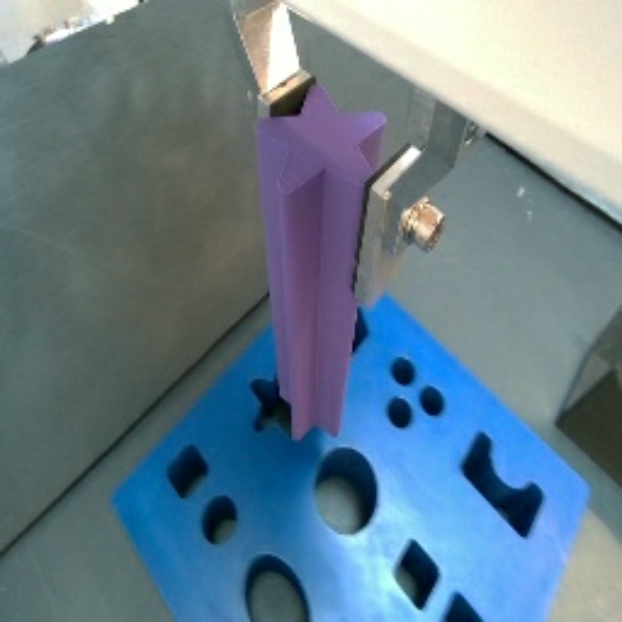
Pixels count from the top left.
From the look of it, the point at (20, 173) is 10.0 in from the camera.
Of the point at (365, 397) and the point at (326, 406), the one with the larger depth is the point at (365, 397).
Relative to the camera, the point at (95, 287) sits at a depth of 11.1 in.
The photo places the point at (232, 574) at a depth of 8.8 in.
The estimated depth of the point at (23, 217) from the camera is 10.0 in.
